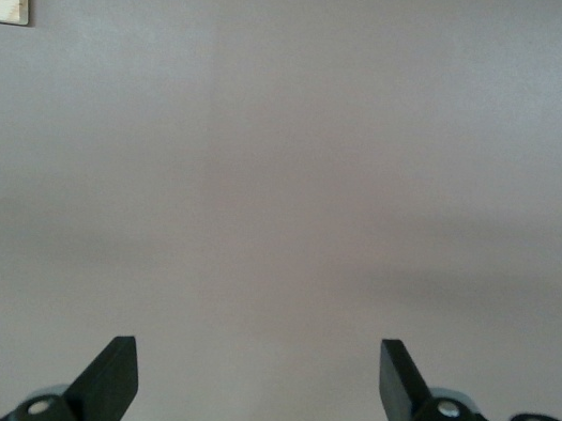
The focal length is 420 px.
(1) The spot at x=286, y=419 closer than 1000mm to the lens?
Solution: Yes.
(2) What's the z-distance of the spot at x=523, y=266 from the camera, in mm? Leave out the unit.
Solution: 557
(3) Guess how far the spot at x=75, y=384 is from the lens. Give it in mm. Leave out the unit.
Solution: 120
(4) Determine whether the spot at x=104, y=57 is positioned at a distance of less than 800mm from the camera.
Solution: Yes.
